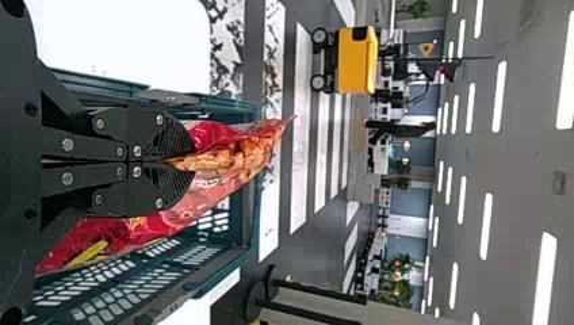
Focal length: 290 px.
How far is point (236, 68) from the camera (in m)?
1.974
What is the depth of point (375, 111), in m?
8.583
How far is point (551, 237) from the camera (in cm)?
317.2
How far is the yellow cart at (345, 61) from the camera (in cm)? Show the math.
Actual size ≈ 69.6 cm
Opposite edges: (345, 29), (345, 92)
Apparent size = 92 - 29 = 63 px
Depth = focal length × actual size / apparent size = 290 × 69.6 / 63 = 320.4 cm
